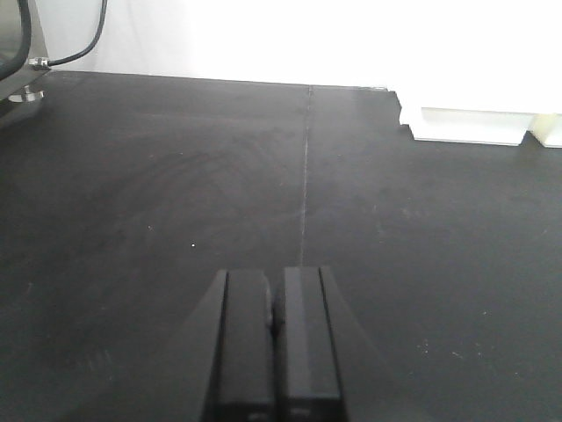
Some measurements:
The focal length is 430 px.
The estimated depth of point <524, 290> from the camera is 33.4 centimetres.
From the lens, point <106, 29> is about 73.2 centimetres away.
The camera sees point <467, 59> at a depth of 68.6 centimetres.
